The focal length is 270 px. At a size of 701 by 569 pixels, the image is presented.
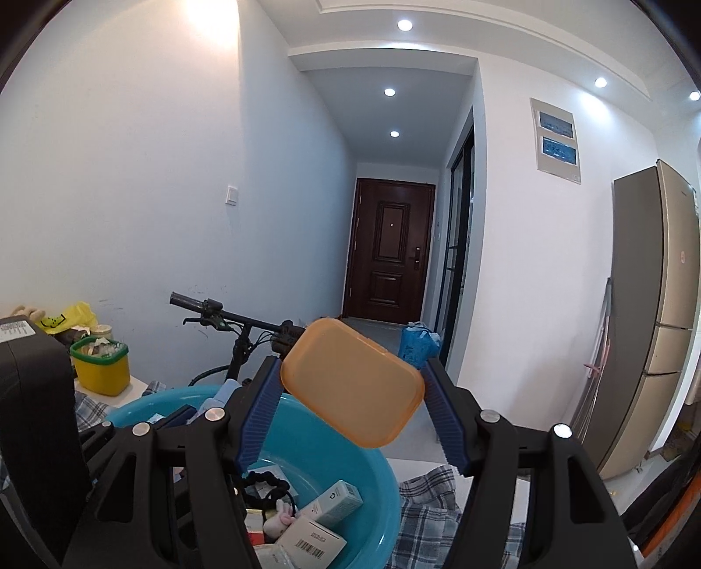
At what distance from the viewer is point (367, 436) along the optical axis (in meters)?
0.09

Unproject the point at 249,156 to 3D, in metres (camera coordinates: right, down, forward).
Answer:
(-0.545, -0.745, 1.269)

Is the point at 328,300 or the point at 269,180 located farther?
the point at 328,300

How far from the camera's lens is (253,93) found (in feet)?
3.61

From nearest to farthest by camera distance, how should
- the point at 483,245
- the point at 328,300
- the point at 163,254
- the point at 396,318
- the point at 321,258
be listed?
the point at 163,254 → the point at 483,245 → the point at 321,258 → the point at 328,300 → the point at 396,318

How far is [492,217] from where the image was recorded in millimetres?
1197

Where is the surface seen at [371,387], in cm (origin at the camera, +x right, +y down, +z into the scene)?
(0.8, 3.6, 9.9)

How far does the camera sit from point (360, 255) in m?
4.07

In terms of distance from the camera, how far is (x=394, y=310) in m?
4.05

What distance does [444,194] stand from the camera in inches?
120.34

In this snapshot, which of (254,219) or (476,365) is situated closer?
(476,365)

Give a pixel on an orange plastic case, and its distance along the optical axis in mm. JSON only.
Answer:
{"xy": [351, 381], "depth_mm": 102}

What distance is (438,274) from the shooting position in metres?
3.11

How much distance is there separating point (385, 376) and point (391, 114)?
2.79 metres

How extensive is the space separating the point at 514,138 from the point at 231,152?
4.887 ft

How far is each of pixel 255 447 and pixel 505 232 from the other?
1.44m

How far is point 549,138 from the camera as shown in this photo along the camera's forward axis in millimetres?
1026

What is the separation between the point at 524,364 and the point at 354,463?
1.40 metres
